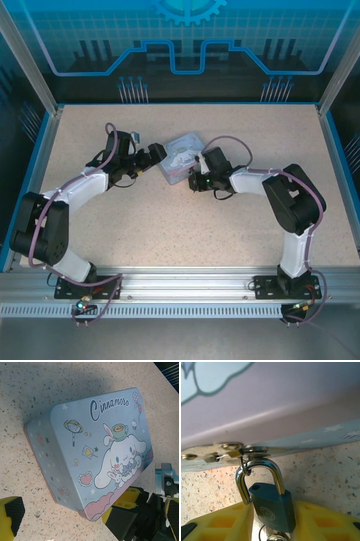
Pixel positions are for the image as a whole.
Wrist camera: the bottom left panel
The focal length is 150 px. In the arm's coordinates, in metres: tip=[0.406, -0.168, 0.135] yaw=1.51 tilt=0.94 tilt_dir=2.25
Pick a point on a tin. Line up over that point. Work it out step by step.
Tin: at (96, 436)
Spot straight below the gripper: (25, 485)
Error right in the image ≈ 0.048 m
Error up in the image ≈ 0.057 m
Image right, in the arm's axes = (cos(yaw), sin(yaw)) = (cos(1.51), sin(1.51)) = (0.061, 0.998)
Image up, in the arm's axes = (-sin(yaw), cos(yaw)) = (-0.998, 0.061)
Move = error right × image right + error up × image up = 0.048 × (0.061, 0.998) + 0.057 × (-0.998, 0.061) = (-0.054, 0.051) m
Target = tip + move = (0.406, -0.168) + (-0.054, 0.051) = (0.352, -0.117) m
Distance to move = √((-0.054)² + 0.051²) = 0.074 m
Lined up before the move (within 0.02 m)? 0.074 ≥ 0.02, so no
